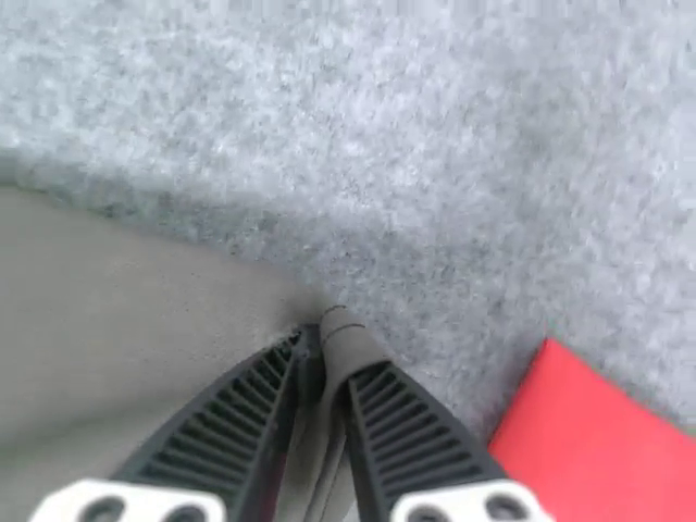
The vector from the point at 201,228 to the red shirt at 586,435 has a length of 163mm.
The camera sees the red shirt at 586,435 at a depth of 188mm.
The point at 410,368 is at a depth of 192mm.
The point at 187,128 lies at roughly 172mm from the camera.
A straight line from the point at 399,237 to the point at 410,368 would be 51mm long.
